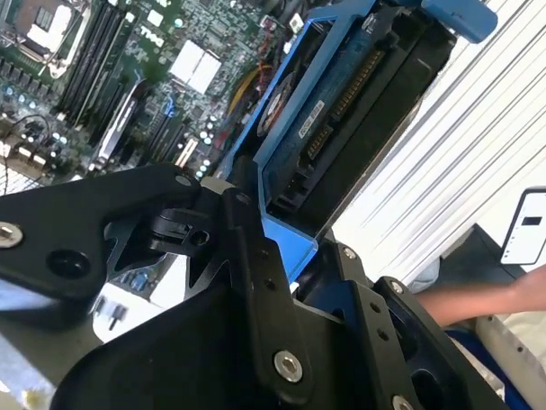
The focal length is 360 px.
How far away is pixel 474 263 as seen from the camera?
792 mm

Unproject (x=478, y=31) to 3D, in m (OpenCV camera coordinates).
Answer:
(0.061, -0.052, 0.107)

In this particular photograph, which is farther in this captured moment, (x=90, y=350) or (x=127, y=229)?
(x=127, y=229)

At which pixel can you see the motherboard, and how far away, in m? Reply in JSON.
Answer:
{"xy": [116, 73], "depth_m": 0.400}

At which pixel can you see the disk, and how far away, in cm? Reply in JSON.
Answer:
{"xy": [340, 127], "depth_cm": 12.1}

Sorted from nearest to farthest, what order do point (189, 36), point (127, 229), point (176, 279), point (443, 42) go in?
point (127, 229), point (443, 42), point (176, 279), point (189, 36)

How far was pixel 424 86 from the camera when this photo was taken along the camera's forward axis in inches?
4.49

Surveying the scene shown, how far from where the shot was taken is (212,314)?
77 millimetres

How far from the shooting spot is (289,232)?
12.0cm

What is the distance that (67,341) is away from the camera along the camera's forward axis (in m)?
0.063

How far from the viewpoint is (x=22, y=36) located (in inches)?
15.00

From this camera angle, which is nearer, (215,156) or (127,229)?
(127,229)

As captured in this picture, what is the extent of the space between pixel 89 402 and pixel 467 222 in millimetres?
571

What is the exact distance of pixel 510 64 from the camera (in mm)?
431

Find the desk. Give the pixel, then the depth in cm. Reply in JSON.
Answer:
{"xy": [466, 145], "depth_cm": 47.4}

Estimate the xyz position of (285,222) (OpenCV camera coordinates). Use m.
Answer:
(0.005, 0.006, 0.132)

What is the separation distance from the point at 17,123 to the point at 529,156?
660 mm

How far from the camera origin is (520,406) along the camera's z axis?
28.12 inches

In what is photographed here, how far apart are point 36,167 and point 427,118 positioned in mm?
494

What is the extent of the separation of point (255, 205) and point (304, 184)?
2.5cm
